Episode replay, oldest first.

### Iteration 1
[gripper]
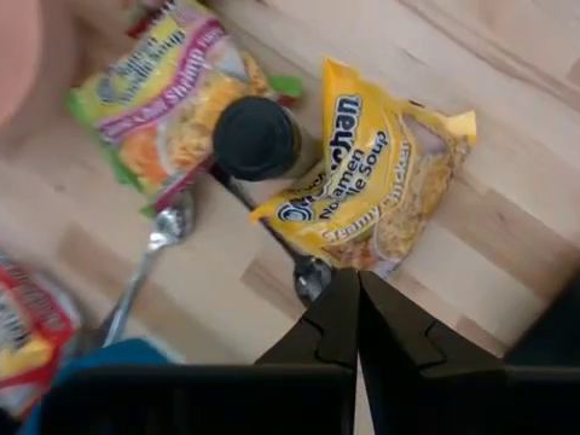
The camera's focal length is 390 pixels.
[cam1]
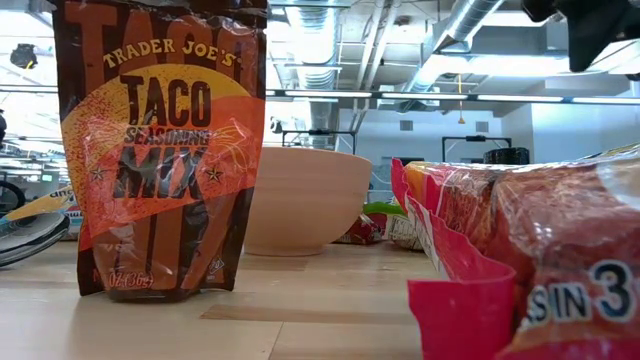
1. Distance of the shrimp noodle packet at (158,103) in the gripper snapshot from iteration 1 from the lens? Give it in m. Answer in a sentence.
The camera is 0.279 metres from the shrimp noodle packet at (158,103) in the gripper snapshot from iteration 1.

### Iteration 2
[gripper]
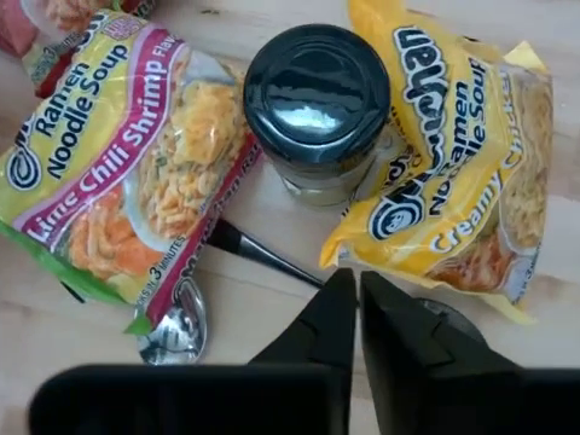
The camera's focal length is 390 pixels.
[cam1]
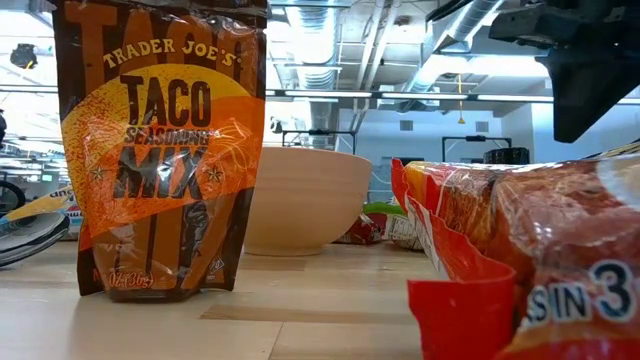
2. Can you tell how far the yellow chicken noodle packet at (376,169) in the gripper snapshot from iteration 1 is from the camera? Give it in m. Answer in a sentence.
The yellow chicken noodle packet at (376,169) in the gripper snapshot from iteration 1 sits about 0.226 metres away.
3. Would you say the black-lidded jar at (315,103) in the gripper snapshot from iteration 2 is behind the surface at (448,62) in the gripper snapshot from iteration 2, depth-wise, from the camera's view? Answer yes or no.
no

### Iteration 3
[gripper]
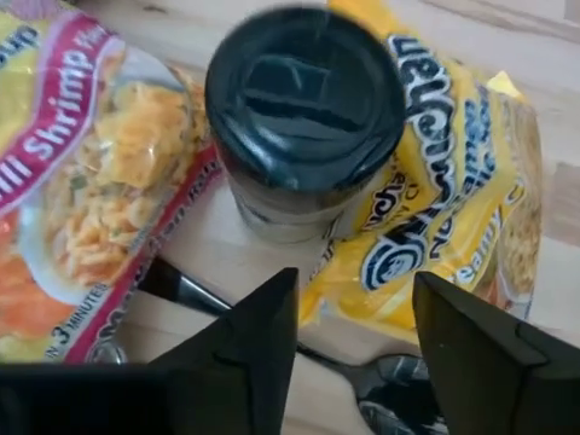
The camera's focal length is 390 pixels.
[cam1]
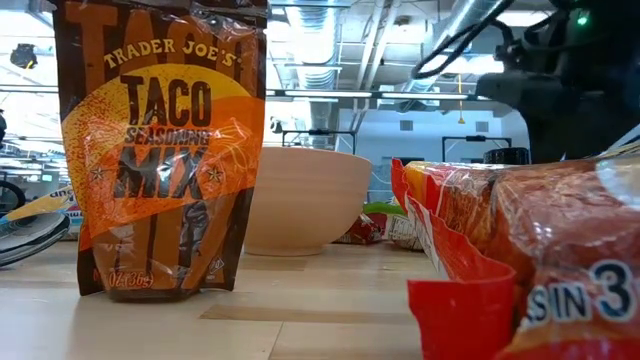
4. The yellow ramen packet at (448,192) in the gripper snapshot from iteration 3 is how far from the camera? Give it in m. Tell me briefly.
Estimated at 0.115 metres.
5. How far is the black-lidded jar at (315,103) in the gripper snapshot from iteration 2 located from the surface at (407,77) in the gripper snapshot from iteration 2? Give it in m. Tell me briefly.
Roughly 0.053 metres.
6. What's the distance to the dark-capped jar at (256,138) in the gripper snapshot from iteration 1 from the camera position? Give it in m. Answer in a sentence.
Its depth is about 0.203 metres.
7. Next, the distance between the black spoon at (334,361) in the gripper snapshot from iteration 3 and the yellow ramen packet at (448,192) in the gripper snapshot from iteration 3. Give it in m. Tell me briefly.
Estimated: 0.098 metres.
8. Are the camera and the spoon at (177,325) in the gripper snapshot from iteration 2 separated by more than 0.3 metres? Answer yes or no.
no
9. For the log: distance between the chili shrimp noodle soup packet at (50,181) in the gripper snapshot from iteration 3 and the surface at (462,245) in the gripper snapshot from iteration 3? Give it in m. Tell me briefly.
Around 0.138 metres.
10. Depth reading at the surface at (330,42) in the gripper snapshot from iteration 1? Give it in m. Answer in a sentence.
I'd say 0.292 metres.
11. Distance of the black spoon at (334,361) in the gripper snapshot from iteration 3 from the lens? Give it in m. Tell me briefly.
About 0.174 metres.
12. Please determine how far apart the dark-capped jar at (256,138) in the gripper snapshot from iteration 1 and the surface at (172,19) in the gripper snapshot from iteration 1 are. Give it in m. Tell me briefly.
0.130 metres
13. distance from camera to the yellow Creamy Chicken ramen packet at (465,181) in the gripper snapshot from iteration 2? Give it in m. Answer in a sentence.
That's 0.150 metres.
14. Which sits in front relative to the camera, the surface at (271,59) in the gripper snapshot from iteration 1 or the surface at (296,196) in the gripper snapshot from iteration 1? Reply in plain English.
Going with the surface at (296,196) in the gripper snapshot from iteration 1.
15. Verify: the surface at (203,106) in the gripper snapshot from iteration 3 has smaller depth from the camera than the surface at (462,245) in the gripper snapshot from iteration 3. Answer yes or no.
no
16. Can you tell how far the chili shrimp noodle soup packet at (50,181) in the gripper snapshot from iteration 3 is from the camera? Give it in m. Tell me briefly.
Estimated at 0.136 metres.
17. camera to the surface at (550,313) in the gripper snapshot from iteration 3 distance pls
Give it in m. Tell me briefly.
Somewhere near 0.184 metres.
